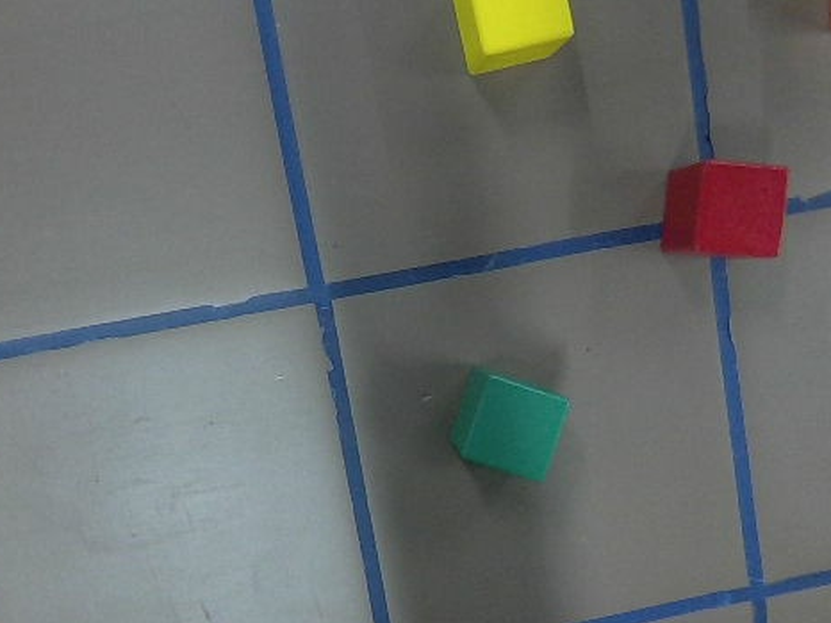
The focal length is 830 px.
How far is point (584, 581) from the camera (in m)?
0.521
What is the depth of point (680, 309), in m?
0.504
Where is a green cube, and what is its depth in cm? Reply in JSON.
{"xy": [510, 422], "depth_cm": 45.2}
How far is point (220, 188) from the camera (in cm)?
47.5
